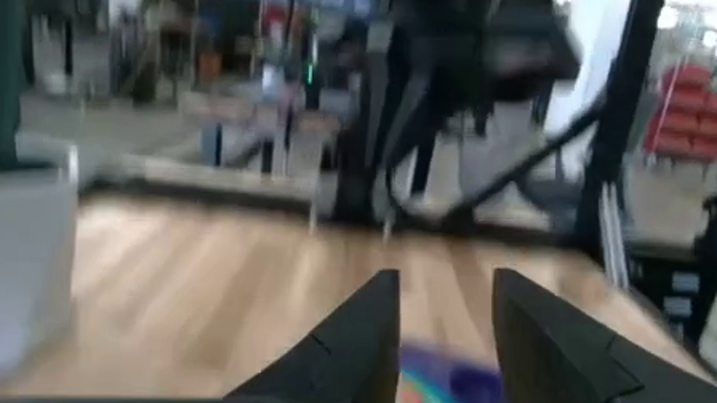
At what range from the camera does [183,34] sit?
16.103 feet

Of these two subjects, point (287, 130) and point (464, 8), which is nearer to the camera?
point (464, 8)

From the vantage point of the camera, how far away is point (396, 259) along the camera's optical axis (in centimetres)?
67.5

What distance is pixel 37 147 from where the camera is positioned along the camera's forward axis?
442 millimetres

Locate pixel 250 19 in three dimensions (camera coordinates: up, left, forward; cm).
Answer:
(163.0, 95.5, 475.4)

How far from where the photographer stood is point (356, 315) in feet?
0.27

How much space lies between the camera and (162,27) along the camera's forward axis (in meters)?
4.94

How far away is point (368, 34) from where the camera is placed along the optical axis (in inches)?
13.14

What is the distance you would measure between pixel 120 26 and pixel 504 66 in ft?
18.00

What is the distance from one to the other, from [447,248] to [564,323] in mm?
672

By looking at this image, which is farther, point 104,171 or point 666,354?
point 104,171

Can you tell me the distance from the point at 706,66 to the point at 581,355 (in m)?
5.41

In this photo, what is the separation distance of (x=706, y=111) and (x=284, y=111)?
428.9 cm

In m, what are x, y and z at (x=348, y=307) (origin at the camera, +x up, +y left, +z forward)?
(-0.017, 0.001, 0.085)

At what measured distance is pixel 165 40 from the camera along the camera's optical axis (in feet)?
16.34

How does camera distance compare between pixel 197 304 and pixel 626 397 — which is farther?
pixel 197 304

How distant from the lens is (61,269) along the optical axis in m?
0.41

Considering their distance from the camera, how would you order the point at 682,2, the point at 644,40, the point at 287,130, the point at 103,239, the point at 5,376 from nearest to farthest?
the point at 5,376, the point at 103,239, the point at 644,40, the point at 287,130, the point at 682,2

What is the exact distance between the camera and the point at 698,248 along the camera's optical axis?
81.0cm

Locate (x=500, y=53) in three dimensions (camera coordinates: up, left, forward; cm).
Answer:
(8.3, -8.0, 28.6)

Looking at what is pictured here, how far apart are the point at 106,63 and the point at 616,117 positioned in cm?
536.7

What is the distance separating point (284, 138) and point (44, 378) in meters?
1.48

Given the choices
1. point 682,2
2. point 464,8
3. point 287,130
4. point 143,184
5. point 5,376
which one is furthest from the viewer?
point 682,2
